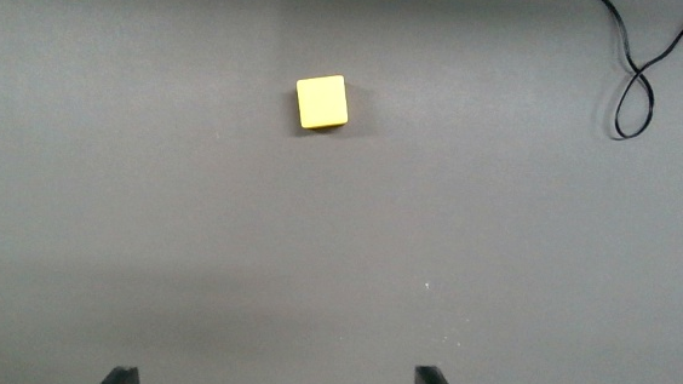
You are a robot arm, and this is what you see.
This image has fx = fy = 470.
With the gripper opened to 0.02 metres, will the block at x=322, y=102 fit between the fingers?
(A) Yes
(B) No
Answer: (B)
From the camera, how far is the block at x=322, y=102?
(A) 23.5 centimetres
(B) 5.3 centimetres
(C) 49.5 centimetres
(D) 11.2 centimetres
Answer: (C)
